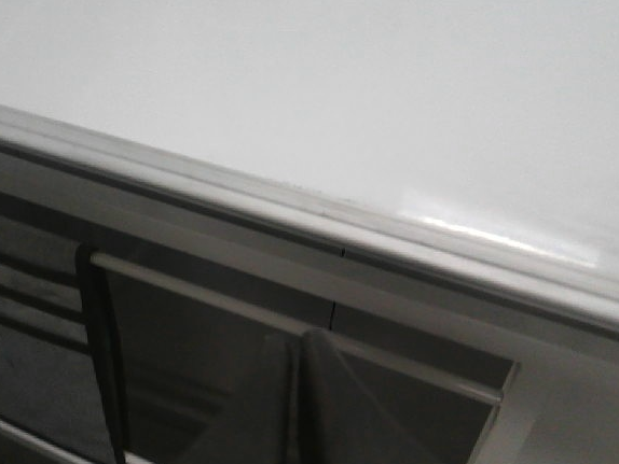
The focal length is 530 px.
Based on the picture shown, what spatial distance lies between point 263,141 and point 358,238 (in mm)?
68

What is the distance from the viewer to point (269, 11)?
25.8 centimetres

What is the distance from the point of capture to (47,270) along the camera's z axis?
41.3cm

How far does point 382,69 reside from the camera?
0.245 meters

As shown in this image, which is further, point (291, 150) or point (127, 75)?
point (127, 75)

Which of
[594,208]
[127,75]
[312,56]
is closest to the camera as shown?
[594,208]

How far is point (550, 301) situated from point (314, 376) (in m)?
0.166

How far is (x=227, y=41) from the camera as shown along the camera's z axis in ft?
0.864

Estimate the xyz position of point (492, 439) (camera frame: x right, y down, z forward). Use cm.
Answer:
(11.7, 13.3, 34.3)

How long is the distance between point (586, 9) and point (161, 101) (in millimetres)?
200

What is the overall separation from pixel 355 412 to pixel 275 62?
20.9 cm

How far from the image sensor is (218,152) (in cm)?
26.4

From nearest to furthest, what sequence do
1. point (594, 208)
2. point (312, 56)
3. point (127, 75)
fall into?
point (594, 208) → point (312, 56) → point (127, 75)

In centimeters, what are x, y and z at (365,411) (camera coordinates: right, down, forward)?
(0.8, 2.8, 8.2)

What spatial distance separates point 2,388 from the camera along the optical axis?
22.04 inches

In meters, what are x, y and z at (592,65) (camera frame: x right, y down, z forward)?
(0.117, -0.069, 0.223)

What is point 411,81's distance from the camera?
241 mm

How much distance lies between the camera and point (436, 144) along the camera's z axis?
0.782 feet

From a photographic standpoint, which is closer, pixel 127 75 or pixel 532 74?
pixel 532 74

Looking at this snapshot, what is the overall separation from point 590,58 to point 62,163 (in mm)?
267

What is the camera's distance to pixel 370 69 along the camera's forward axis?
246mm

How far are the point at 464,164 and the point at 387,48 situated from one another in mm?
64
